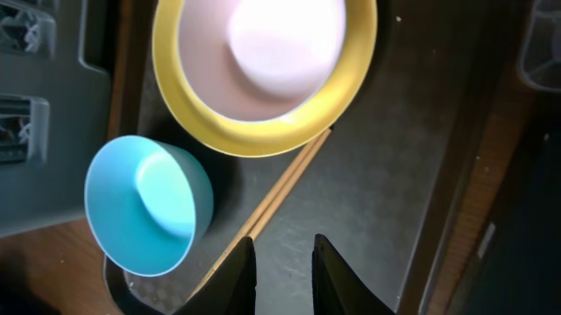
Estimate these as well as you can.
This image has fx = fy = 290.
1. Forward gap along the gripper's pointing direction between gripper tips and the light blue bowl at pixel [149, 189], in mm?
~173 millimeters.
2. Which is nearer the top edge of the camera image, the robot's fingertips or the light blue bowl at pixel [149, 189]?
The light blue bowl at pixel [149, 189].
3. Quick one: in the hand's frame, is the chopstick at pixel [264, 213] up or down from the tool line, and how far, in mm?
76 millimeters down.
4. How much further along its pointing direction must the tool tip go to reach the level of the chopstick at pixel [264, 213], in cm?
~13.2 centimeters.
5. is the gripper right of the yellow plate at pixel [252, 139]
Yes.
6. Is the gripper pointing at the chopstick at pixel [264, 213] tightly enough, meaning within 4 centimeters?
No.
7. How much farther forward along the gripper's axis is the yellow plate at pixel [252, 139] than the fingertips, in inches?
~5.9 inches.
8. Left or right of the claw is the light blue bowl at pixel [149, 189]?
Left.
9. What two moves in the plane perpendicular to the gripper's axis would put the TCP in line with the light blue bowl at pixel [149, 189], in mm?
130 millimeters to the left, 77 millimeters down.
